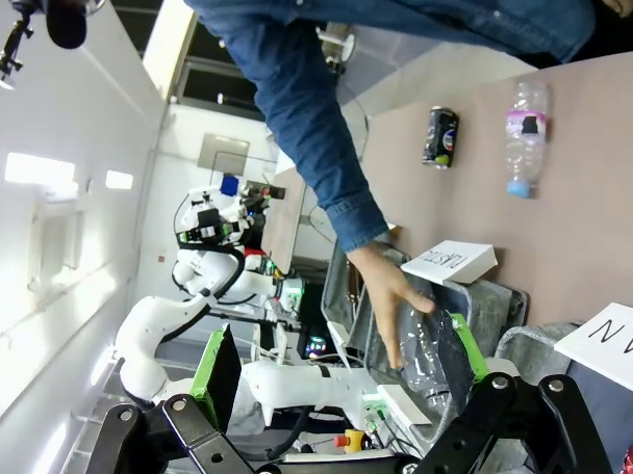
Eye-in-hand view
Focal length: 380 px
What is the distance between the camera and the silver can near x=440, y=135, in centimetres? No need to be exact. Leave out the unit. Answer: 65
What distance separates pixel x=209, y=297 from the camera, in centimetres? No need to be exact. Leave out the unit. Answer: 102
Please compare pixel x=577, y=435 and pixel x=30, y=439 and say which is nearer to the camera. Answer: pixel x=577, y=435
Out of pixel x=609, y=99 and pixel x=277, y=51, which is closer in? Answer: pixel x=609, y=99
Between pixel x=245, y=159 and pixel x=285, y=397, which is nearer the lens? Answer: pixel x=285, y=397
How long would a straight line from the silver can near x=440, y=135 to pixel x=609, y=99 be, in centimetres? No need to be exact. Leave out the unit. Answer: 34
